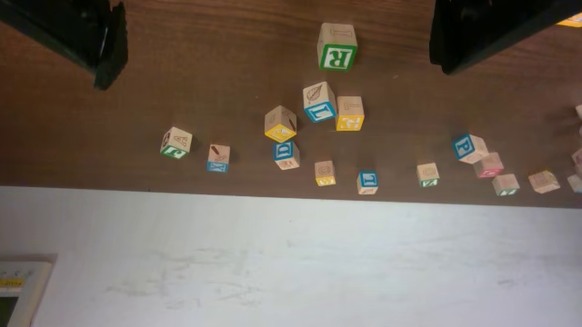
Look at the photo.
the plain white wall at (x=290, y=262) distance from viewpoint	568mm
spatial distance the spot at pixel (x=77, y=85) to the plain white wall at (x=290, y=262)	438mm
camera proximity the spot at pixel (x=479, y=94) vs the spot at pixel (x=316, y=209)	the spot at pixel (x=479, y=94)
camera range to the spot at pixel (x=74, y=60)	76mm
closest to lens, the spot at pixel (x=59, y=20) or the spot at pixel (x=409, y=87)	the spot at pixel (x=59, y=20)
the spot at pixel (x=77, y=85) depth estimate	338mm
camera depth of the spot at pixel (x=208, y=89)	347mm
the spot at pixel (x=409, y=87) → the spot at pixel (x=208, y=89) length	238mm
